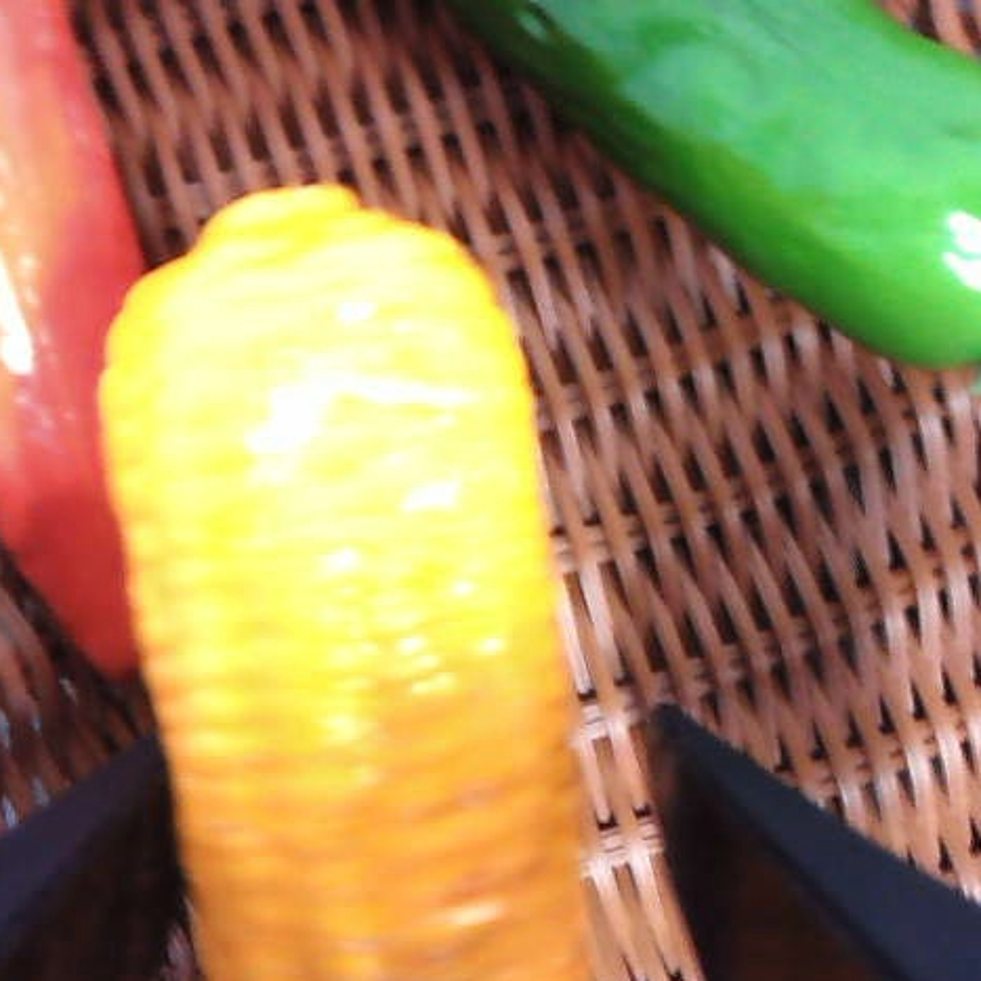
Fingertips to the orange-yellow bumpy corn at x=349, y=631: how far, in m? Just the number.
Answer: 0.037
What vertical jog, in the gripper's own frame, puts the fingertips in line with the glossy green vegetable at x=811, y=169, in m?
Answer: up: 0.069
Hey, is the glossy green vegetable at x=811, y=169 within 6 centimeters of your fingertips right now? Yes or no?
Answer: no
